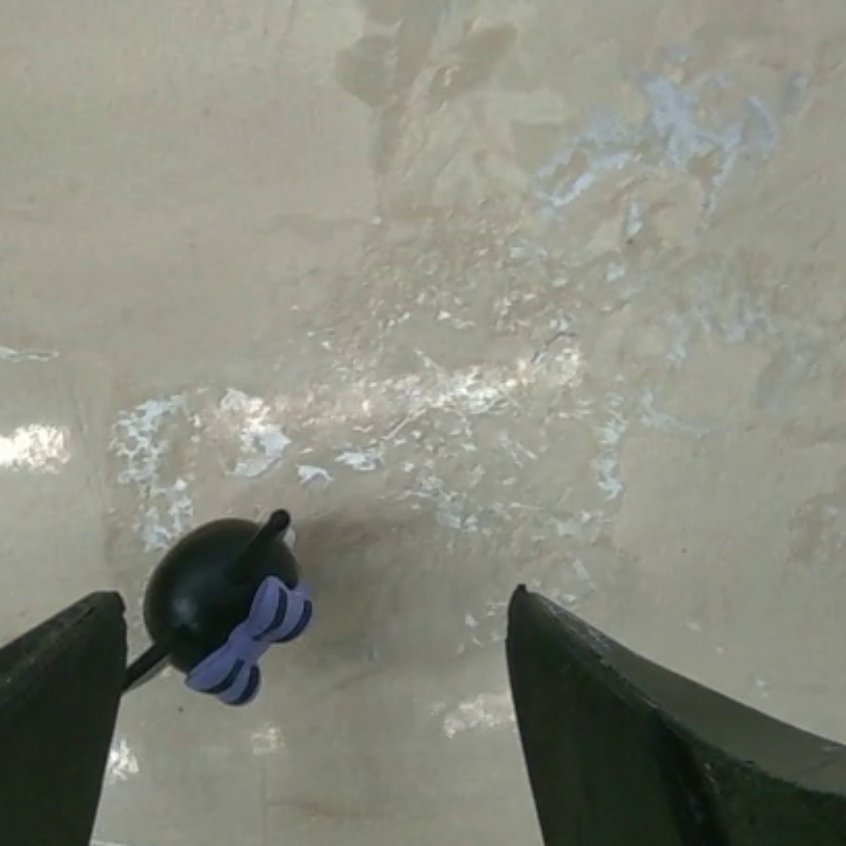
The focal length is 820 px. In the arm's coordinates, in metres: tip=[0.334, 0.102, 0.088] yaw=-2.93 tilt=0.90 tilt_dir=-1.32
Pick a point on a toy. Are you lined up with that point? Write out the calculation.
Toy: pixel (227, 597)
Spot straight below the gripper: (321, 596)
Gap right in the picture ~ -0.019 m
Gap up in the picture ~ 0.000 m
Picture right, in the arm's axes = (cos(yaw), sin(yaw)) = (cos(-2.93), sin(-2.93)) = (-0.978, -0.210)
Picture up, in the arm's axes = (-sin(yaw), cos(yaw)) = (0.210, -0.978)
Move = gap right * picture right + gap up * picture up = -0.019 * (-0.978, -0.210) + 0.000 * (0.210, -0.978) = (0.019, 0.004) m
New position = tip + move = (0.334, 0.102) + (0.019, 0.004) = (0.353, 0.106) m
Length of the move = sqrt(0.019**2 + 0.004**2) = 0.019 m
Lined up (within 0.02 m)? 0.019 < 0.02, so yes
